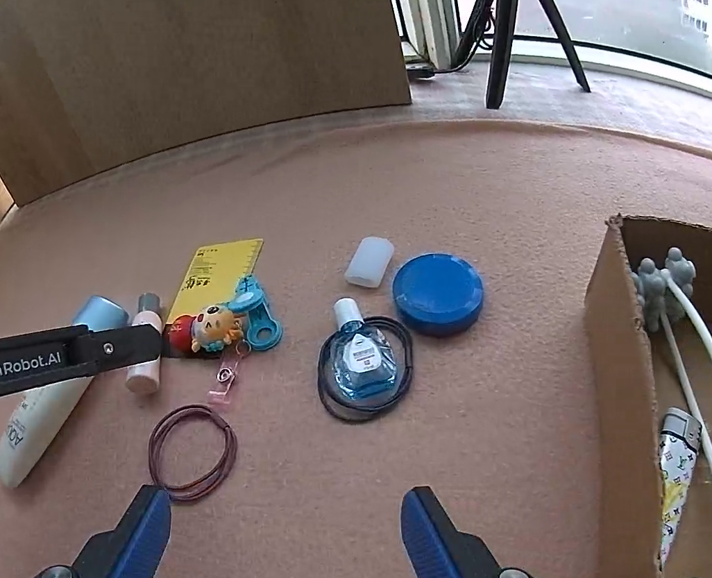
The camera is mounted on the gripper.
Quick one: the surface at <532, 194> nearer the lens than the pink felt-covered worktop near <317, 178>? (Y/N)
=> Y
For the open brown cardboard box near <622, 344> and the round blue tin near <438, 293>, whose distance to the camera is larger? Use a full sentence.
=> Comparing how far the open brown cardboard box near <622, 344> and the round blue tin near <438, 293> are from the camera, the farther is the round blue tin.
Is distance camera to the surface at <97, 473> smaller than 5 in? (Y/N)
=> N
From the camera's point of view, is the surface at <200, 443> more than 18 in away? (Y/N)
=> N
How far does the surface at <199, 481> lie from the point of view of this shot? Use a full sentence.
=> The camera is separated from the surface at <199, 481> by 18.3 cm.
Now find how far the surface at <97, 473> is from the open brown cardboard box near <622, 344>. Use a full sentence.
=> The vector from the open brown cardboard box near <622, 344> to the surface at <97, 473> has a length of 27.3 cm.
